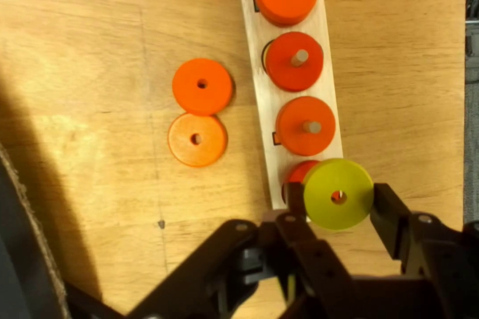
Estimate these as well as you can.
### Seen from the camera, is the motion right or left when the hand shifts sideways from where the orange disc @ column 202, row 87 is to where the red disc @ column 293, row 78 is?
right

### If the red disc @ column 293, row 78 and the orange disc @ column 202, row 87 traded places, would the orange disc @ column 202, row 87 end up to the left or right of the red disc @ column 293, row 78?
right

